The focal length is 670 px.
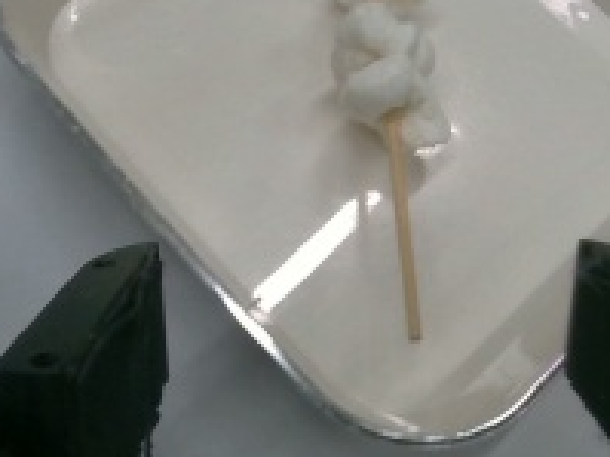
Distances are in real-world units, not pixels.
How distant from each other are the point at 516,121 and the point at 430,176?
1.20 inches

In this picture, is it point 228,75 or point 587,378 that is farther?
point 228,75

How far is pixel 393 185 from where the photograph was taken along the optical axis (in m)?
0.157

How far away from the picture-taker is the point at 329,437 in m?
0.135

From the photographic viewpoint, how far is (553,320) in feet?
0.481

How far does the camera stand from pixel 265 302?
0.143 m

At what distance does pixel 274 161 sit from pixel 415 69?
4.0cm

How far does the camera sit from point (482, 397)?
135 millimetres

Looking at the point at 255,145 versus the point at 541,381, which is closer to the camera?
the point at 541,381

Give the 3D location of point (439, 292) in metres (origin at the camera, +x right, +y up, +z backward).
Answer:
(0.030, -0.015, -0.150)

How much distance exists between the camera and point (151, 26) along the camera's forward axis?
0.169m

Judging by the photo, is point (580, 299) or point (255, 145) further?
point (255, 145)

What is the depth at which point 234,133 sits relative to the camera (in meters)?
0.159

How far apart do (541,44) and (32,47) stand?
0.132m

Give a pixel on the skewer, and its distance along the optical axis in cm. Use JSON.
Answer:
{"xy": [396, 118], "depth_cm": 15.9}

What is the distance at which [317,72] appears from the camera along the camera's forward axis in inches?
6.70

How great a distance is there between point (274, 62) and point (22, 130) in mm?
63

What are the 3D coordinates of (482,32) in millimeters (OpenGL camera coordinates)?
(49, 54, -184)
